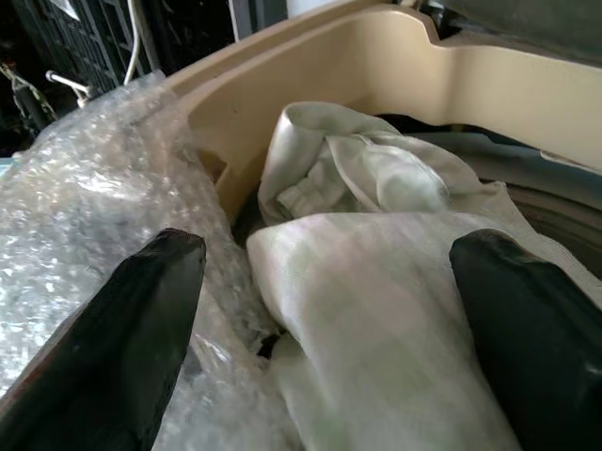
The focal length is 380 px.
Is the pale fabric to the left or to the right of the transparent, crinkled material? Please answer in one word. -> Right
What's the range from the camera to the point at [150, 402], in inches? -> It's about 2.7 in away.
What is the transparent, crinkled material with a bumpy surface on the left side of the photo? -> It is bubble wrap.
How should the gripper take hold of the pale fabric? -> Pinch a raised fold gently.
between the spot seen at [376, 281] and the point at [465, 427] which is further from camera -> That would be the spot seen at [376, 281].
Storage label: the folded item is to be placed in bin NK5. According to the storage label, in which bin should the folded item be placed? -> The folded item should be placed in bin NK5.
